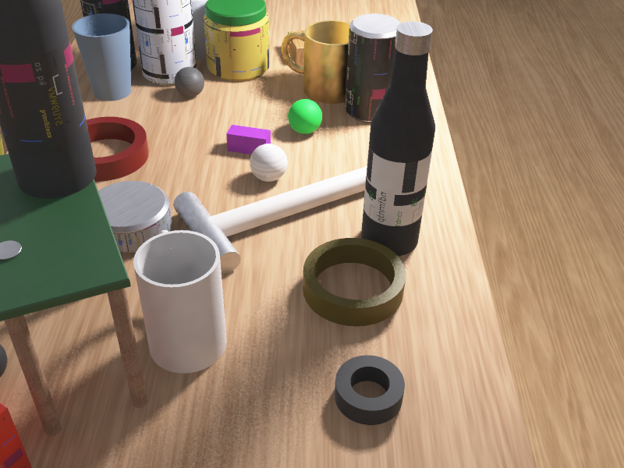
quick check: the mug at column 322, row 59 or the ball at column 268, row 162 closer to cam?
ball
quick check: the spot at column 287, row 60 or the spot at column 113, row 199 closer to cam?
spot at column 113, row 199
quick check: the spot at column 225, row 32 or the can at column 136, row 212 closer to cam?
can at column 136, row 212
quick check: the spot at column 70, row 131 or the spot at column 405, row 164 closer to cam?
spot at column 70, row 131
What's the depth of the spot at column 363, row 213 in this frame? Report lengths in centimeters. Digits only.
73.0
Please tell me the depth of the spot at column 126, row 183 as seen from the camera. Report lengths in centimeters. Digits only.
75.9
Compute the norm of the vector from the can at column 136, row 212 to the spot at column 225, row 32. Report lengths in centimeters. Digits only.
34.6
